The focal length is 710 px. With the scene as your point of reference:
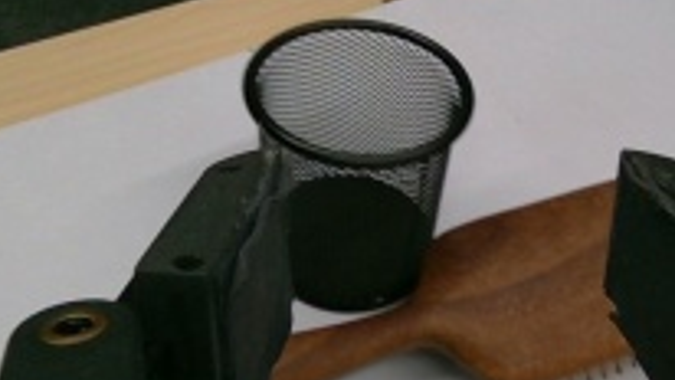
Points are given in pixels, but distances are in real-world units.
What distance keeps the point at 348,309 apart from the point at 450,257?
0.178 ft

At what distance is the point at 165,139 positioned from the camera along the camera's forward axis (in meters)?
0.398

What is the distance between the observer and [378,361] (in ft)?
1.002

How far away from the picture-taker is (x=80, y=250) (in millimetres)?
343

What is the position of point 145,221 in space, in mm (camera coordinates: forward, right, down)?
(357, -92, 15)

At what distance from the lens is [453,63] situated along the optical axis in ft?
0.963

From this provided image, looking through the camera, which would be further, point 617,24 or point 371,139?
point 617,24

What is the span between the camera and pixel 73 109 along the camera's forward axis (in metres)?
0.412

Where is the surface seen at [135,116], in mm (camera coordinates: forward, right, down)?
(410, -111, -41)

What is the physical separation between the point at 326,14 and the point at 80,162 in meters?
0.221

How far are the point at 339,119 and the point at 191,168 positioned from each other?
0.309ft

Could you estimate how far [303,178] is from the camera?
0.267 meters

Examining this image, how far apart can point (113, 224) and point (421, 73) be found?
166mm

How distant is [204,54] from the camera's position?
0.485 meters

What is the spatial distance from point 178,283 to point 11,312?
0.271 m

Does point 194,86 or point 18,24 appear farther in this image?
point 18,24

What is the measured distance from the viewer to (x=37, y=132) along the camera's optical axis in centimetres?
39.8

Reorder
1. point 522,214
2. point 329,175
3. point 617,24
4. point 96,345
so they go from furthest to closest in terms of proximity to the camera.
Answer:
point 617,24 > point 522,214 > point 329,175 > point 96,345

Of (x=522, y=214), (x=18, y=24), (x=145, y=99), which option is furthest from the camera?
(x=18, y=24)

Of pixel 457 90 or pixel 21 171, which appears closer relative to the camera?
pixel 457 90

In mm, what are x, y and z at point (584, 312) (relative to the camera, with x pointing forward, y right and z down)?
(276, 99, 49)

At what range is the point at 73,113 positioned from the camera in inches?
16.18

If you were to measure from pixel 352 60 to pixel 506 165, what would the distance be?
12.4 cm
